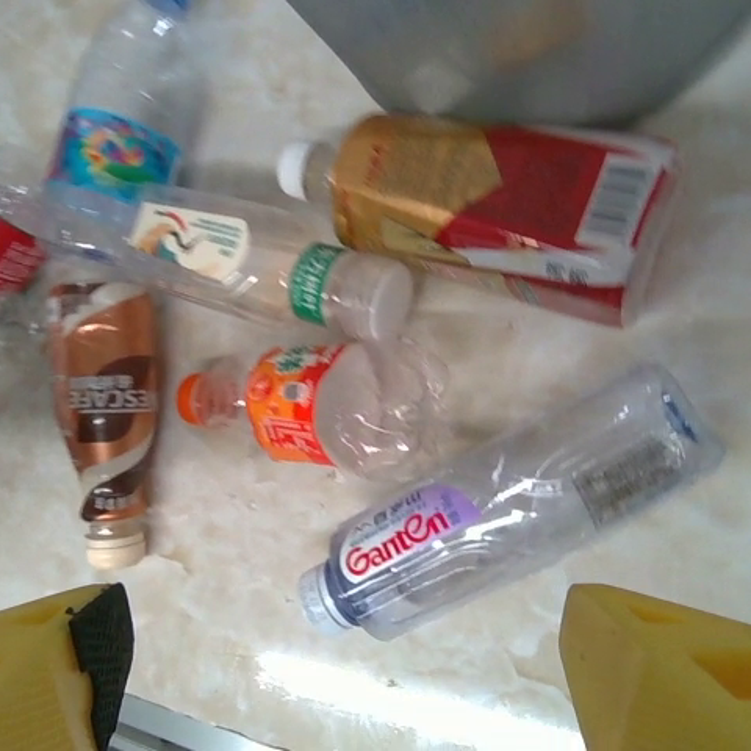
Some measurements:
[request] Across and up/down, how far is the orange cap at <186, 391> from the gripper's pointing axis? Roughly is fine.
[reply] left by 8 cm; down by 8 cm
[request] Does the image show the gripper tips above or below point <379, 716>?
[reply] above
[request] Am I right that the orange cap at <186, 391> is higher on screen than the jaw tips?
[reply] yes
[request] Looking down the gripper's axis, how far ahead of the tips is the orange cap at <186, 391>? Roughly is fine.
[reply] roughly 23 cm
